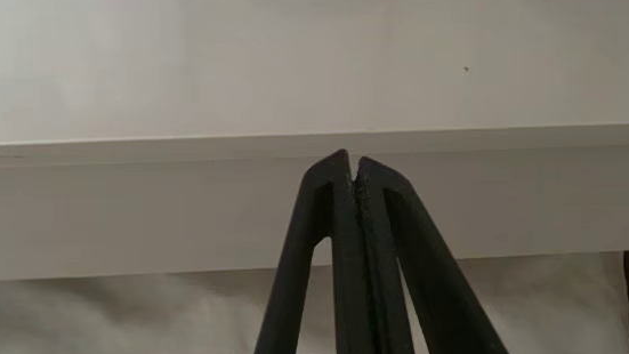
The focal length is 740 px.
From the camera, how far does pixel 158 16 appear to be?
0.458m

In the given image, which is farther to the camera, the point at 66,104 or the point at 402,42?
the point at 402,42

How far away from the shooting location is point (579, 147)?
390mm

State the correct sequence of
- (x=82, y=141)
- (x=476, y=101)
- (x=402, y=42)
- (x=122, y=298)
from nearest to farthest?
(x=82, y=141) → (x=476, y=101) → (x=402, y=42) → (x=122, y=298)

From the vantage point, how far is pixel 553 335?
68.2 centimetres

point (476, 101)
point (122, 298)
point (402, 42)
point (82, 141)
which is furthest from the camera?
point (122, 298)

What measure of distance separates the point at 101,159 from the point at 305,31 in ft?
0.500

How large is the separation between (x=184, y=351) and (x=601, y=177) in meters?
0.391

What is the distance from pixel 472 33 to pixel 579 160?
105 mm

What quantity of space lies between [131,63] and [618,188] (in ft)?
0.912

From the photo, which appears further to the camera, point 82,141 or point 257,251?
point 257,251

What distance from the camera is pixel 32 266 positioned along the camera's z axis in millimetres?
408

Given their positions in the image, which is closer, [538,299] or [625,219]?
[625,219]

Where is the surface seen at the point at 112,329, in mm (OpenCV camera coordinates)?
(-182, 136, 653)

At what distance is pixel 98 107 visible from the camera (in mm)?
378

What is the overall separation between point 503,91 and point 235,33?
0.158 m

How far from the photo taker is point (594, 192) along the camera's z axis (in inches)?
16.29

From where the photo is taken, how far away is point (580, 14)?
0.477m

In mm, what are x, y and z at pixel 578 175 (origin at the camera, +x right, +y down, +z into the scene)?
(140, -1, 403)

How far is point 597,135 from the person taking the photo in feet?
1.266

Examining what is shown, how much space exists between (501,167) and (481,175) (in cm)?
1.1

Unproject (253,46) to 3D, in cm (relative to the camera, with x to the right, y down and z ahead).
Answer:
(-3.6, -7.5, 43.1)

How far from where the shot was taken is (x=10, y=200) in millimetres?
374
